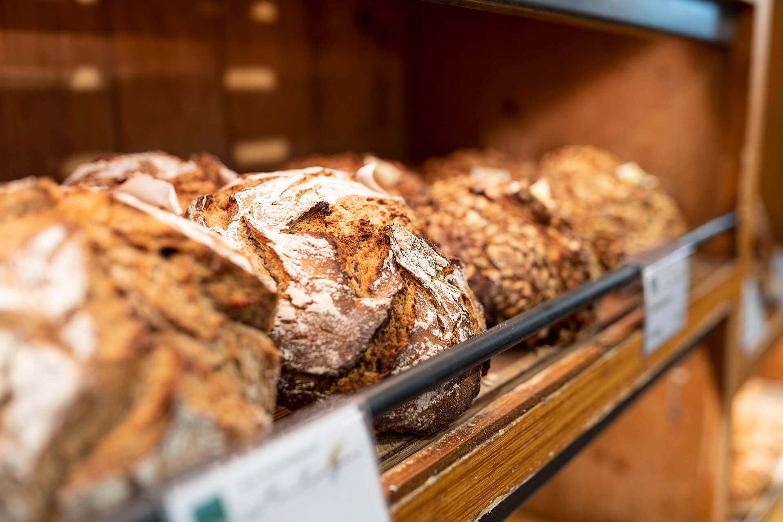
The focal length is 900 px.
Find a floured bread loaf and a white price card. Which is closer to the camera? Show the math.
Floured bread loaf: pixel (350, 287), depth ~ 58.7 cm
White price card: pixel (665, 297), depth ~ 87.0 cm
Depths: 58.7 < 87.0
Closer: floured bread loaf
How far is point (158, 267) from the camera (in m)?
0.480
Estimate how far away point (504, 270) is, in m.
0.764
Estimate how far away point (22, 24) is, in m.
0.913
